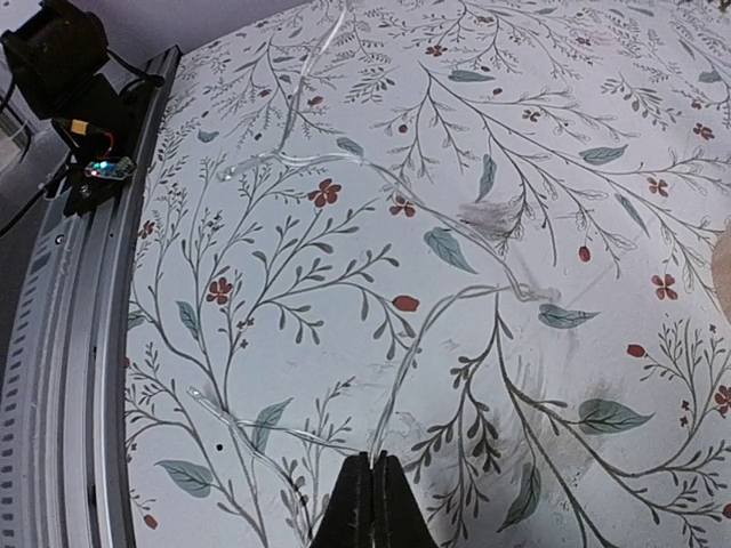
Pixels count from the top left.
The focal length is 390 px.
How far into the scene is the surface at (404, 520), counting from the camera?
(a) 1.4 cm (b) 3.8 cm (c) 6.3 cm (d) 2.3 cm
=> (c)
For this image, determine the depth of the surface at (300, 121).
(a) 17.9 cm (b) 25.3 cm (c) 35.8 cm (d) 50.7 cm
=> (b)
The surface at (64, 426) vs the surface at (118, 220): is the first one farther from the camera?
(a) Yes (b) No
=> (b)
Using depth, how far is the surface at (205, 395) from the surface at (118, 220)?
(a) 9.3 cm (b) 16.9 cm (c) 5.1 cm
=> (b)
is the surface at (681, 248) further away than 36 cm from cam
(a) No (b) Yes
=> (a)
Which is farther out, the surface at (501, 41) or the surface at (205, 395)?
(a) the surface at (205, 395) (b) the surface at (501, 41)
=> (b)
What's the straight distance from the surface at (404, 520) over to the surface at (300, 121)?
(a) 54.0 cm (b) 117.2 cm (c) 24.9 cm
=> (c)
